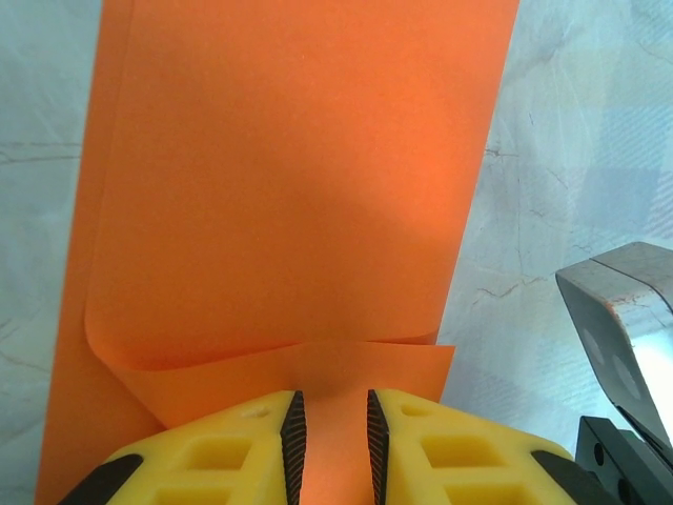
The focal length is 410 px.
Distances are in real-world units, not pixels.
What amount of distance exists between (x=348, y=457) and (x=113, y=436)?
0.062m

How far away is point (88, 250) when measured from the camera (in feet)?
0.198

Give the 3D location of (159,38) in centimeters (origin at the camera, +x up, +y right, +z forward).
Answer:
(3.2, -2.6, 6.1)

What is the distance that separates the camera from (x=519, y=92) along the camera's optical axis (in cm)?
13.0

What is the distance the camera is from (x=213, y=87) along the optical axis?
67 mm

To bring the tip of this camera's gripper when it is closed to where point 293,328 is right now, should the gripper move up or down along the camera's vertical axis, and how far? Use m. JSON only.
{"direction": "up", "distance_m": 0.019}

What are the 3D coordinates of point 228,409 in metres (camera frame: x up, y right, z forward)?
(-0.029, -0.019, 0.078)

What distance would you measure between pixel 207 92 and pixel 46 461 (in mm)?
63

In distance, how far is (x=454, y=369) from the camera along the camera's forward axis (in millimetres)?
139

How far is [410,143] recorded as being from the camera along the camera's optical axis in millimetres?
100

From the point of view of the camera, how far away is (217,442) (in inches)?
2.72

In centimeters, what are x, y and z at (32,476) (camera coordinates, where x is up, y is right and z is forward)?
(-3.4, -4.5, 6.2)

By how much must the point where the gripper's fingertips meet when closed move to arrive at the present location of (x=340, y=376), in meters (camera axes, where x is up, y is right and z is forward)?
(0.006, 0.002, 0.007)

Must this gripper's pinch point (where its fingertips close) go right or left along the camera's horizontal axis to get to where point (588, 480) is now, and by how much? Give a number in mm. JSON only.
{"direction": "right", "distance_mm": 34}

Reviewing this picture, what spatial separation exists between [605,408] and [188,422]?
1.052 ft

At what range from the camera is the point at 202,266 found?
0.071m

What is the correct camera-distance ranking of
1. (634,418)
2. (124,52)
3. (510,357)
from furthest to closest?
(510,357) → (634,418) → (124,52)

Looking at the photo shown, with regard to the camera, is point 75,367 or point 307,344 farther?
point 307,344

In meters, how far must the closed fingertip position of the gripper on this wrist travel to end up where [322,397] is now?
0.006

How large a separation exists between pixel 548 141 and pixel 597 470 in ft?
0.366

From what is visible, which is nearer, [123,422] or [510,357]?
[123,422]

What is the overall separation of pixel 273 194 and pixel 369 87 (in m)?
0.033

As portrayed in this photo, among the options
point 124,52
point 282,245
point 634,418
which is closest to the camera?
point 124,52

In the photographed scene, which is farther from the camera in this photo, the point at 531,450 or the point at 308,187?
the point at 308,187

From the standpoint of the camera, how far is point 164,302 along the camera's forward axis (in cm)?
6.9

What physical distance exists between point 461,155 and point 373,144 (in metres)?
0.035

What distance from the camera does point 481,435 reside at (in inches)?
2.68
